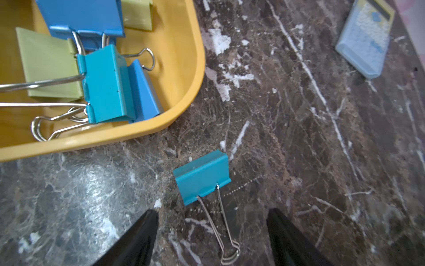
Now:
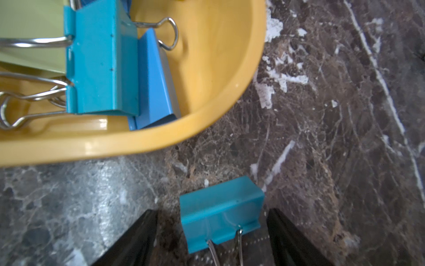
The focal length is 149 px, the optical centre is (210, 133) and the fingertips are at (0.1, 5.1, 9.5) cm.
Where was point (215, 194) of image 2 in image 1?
[197, 162]
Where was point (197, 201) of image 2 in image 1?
[185, 168]
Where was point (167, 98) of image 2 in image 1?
[154, 103]
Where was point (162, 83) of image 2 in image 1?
[149, 94]
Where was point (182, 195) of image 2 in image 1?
[174, 169]
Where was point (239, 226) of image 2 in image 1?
[216, 183]
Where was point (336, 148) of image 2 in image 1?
[279, 121]
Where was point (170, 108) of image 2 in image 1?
[157, 110]
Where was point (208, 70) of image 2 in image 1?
[180, 80]
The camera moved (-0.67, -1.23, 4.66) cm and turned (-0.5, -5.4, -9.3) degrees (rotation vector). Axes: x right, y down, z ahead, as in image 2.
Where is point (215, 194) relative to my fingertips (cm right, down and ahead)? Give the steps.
Match in image 1: (197, 162)
Lens distortion: small
With the camera's turn undone = (197, 162) rotated by (0.5, 5.4, 9.3) degrees = (207, 159)
Parallax in y = 159 − 194 = -35 px
Pixels from centre = 159 − 133 = 26 px
Depth = (focal length × move down − pixels from centre × move ahead) ÷ parallax = (149 × (-1.23) − 26 × 4.66) ÷ (-35) = (-183.27 − 121.16) ÷ (-35) = -304.43 ÷ (-35) = 8.7 cm
Right of the camera ≈ 0.3 cm
Down from the camera ≈ 3.3 cm
From the fingertips = (right, down, depth) − fingertips = (0.3, 3.3, 8.7) − (0.1, 5.1, 9.5) = (0.2, -1.8, -0.8) cm
Between the fingers? no
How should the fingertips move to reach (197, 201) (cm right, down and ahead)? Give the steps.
Match in image 1: (185, 168)
Lens distortion: small
With the camera's turn undone = (185, 168) rotated by (0.5, 5.4, 9.3) degrees = (194, 163)
Parallax in y = 163 − 201 = -38 px
Pixels from centre = 163 − 133 = 30 px
Depth = (focal length × move down − pixels from centre × move ahead) ÷ parallax = (149 × (-1.23) − 30 × 4.66) ÷ (-38) = (-183.27 − 139.8) ÷ (-38) = -323.07 ÷ (-38) = 8.5 cm
Right of the camera ≈ -0.7 cm
Down from the camera ≈ 3.6 cm
From the fingertips = (right, down, depth) − fingertips = (-0.7, 3.6, 8.5) − (0.1, 5.1, 9.5) = (-0.8, -1.5, -1.0) cm
Between the fingers? maybe
